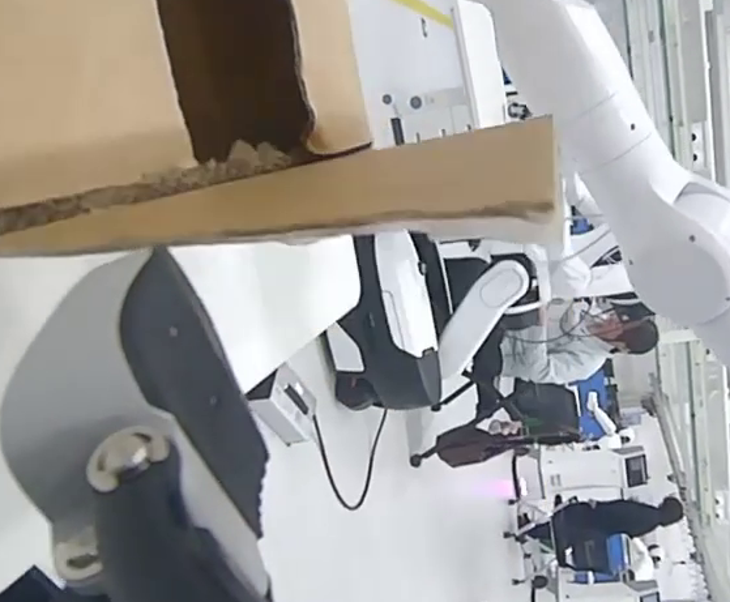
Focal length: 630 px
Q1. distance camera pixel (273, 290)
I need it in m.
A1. 0.615 meters

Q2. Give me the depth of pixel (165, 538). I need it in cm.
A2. 7.9 centimeters

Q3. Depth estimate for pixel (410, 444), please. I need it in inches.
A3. 114.8 inches

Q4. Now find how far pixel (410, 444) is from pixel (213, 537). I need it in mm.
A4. 2911 millimeters

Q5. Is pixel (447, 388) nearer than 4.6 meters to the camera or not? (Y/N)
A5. Y

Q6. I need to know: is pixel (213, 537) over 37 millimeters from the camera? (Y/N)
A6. Y

